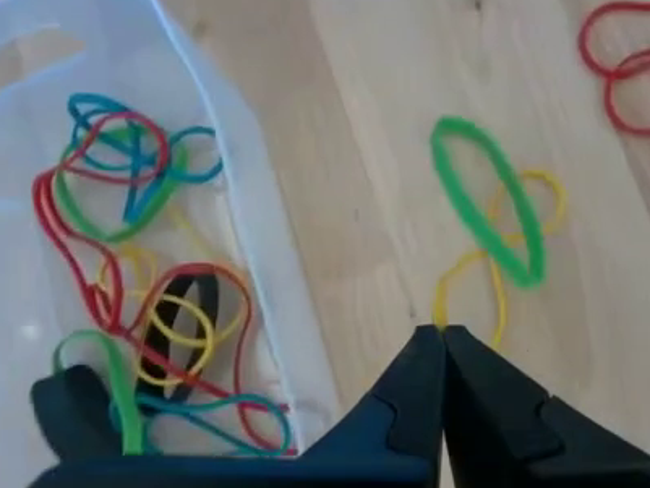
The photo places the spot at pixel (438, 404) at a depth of 7.0 cm.
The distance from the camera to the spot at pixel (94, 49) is 25.9 cm.
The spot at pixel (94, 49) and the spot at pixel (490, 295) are 21.3 cm apart.
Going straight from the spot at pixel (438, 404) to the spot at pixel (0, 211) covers 26.2 cm.
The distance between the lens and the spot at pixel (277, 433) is 21.3 cm.
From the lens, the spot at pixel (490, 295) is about 19.5 cm away.
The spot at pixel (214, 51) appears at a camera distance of 24.0 cm.
